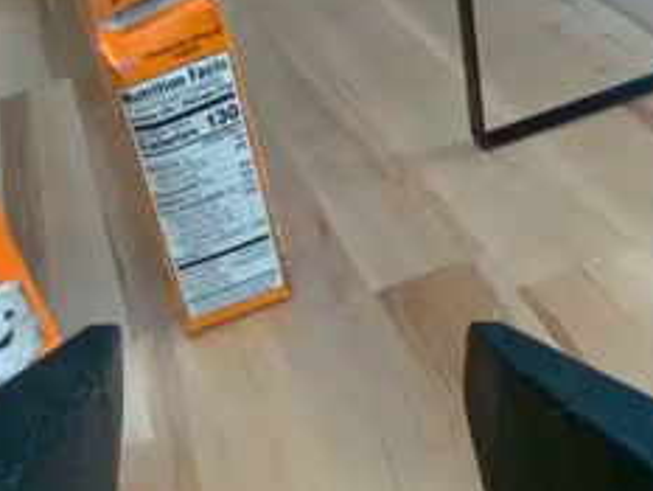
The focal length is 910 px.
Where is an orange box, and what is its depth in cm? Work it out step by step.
Pixel: (149, 1)
Endpoints: (133, 139), (245, 104)
Apparent size = √((245 − 133)² + (139 − 104)²) = 117 px
True size ≈ 3.7 cm
Depth = focal length × true size ÷ apparent size = 910 × 3.7 ÷ 117 = 28.8 cm
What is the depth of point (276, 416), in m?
0.29
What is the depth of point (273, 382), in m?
0.31
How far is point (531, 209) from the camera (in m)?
0.35
